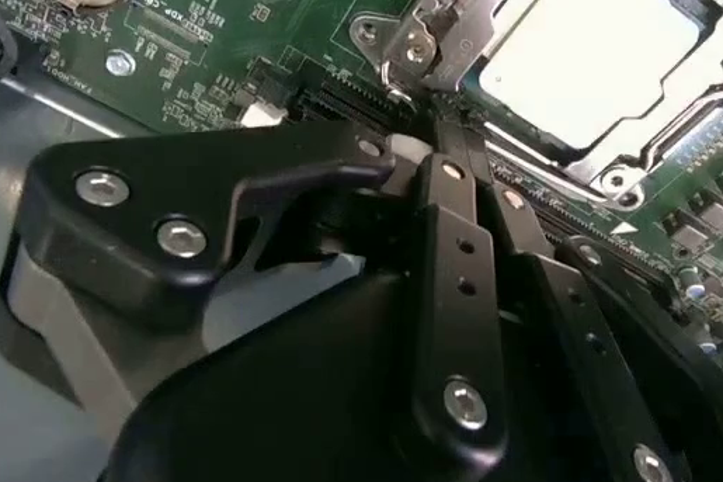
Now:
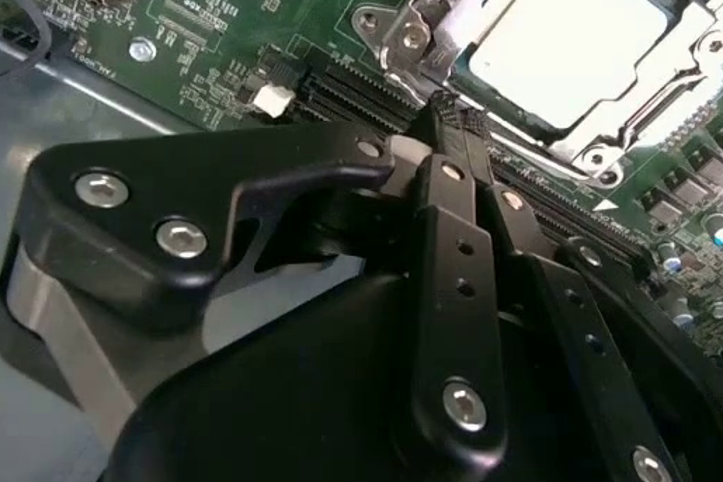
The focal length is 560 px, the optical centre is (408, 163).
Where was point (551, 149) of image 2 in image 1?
[567, 170]
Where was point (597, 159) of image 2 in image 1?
[617, 181]
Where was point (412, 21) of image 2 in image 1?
[415, 32]
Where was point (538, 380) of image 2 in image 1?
on the gripper
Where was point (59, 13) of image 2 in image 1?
[28, 23]
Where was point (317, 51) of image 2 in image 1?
[312, 64]
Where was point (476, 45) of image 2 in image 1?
[487, 59]
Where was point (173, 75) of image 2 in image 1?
[155, 90]
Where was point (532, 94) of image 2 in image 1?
[548, 112]
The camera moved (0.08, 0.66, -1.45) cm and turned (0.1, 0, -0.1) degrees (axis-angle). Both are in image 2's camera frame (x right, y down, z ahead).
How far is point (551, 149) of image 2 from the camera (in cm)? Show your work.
In image 1: (567, 170)
Lens distortion: small
Corrected for the turn = (567, 170) rotated by (-0.1, 0, 0.1) degrees = (567, 171)
Shift in y = 171 − 149 = 22 px
Pixels from centre = 171 − 163 = 8 px
Depth = (focal length × move down − pixels from centre × move ahead) ÷ shift = (560 × 0.66 − 8 × (-1.45)) ÷ 22 = (369.6 − (-11.6)) ÷ 22 = 381.2 ÷ 22 = 17.3 cm
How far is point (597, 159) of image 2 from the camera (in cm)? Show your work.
In image 1: (617, 181)
Lens distortion: small
Corrected for the turn = (617, 181) rotated by (-0.1, 0, 0.1) degrees = (617, 182)
Shift in y = 182 − 159 = 23 px
Pixels from centre = 182 − 163 = 19 px
Depth = (focal length × move down − pixels from centre × move ahead) ÷ shift = (560 × 0.66 − 19 × (-1.45)) ÷ 23 = (369.6 − (-27.55)) ÷ 23 = 397.15 ÷ 23 = 17.3 cm
